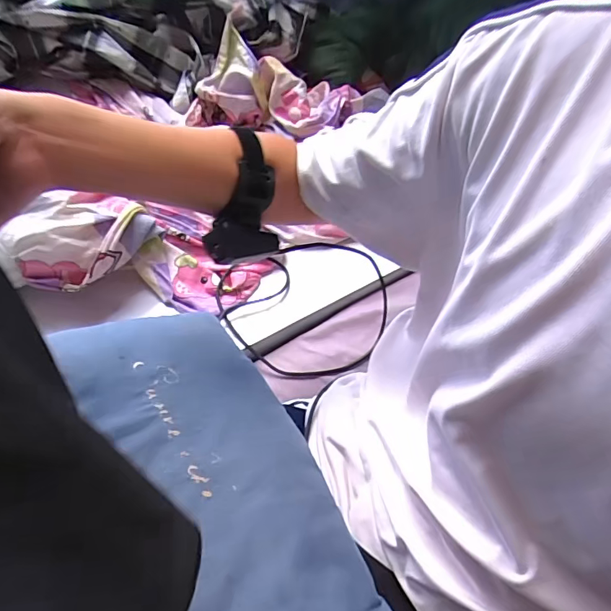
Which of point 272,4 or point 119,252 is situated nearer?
point 119,252

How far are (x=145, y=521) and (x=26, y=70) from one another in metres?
0.694

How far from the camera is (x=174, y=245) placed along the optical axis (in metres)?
0.637

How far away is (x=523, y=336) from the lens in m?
0.225

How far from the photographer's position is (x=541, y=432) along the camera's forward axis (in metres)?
0.232

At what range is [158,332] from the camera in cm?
43.0

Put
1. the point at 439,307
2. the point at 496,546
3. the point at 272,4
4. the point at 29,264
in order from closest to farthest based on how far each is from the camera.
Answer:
the point at 496,546, the point at 439,307, the point at 29,264, the point at 272,4

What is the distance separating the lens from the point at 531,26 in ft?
0.744

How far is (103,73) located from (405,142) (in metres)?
0.564

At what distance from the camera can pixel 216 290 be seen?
63.0 centimetres

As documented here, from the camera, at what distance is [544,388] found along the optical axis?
0.217 meters

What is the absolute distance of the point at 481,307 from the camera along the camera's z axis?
0.254 meters

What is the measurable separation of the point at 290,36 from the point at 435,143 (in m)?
0.589

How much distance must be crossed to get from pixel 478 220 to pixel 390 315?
402 millimetres

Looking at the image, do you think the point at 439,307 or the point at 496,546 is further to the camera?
the point at 439,307

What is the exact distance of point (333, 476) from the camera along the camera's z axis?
1.453ft

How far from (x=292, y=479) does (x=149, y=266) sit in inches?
15.10

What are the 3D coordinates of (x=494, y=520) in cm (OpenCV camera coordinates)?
(12.4, 14.1, 29.5)

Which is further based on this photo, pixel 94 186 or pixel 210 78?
pixel 210 78

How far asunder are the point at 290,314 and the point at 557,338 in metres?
0.577

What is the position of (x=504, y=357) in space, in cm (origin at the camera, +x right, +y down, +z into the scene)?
(10.5, 2.7, 23.8)

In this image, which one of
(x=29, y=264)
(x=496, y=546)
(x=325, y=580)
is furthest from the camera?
(x=29, y=264)

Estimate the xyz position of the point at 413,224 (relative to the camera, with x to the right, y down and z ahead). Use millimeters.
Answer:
(85, -64, 355)
